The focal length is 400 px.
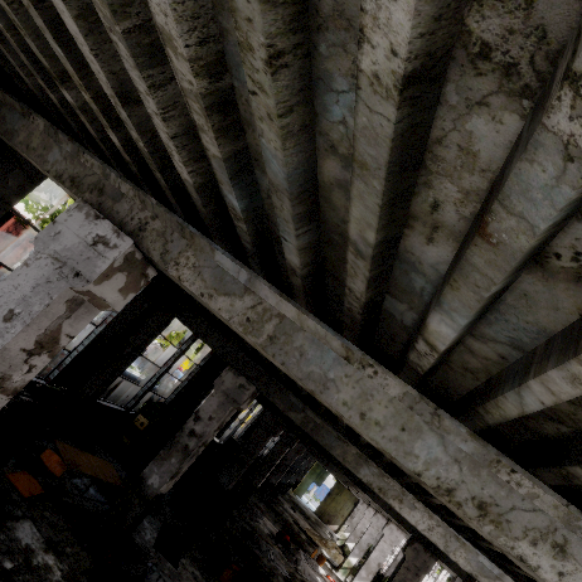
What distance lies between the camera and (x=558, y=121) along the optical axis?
956mm

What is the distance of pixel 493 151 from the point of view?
1329 mm

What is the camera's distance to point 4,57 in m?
4.21

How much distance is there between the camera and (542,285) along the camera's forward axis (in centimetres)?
164

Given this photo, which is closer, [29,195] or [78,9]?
[78,9]

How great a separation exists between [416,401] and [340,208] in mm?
1328

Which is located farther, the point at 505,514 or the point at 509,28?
the point at 505,514

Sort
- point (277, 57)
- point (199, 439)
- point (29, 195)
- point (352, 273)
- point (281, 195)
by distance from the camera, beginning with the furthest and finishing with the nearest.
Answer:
1. point (29, 195)
2. point (199, 439)
3. point (352, 273)
4. point (281, 195)
5. point (277, 57)

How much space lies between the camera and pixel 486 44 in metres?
1.10

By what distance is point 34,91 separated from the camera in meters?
4.24

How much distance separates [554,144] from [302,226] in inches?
60.1

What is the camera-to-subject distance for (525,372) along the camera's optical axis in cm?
201

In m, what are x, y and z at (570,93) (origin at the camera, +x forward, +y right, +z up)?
(0.90, 0.59, 0.42)

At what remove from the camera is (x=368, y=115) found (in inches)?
52.2

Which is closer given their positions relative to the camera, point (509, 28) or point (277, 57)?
point (509, 28)

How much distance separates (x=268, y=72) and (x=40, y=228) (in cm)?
1340

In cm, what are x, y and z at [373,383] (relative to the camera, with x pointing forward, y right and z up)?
(274, 55, -62)

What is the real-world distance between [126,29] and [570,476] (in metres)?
3.49

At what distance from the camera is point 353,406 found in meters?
2.77

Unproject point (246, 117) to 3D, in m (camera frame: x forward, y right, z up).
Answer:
(2.15, -0.25, 0.93)

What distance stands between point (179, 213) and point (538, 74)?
3.44 m

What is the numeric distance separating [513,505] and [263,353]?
6.07ft

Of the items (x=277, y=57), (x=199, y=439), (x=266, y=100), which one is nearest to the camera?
(x=277, y=57)
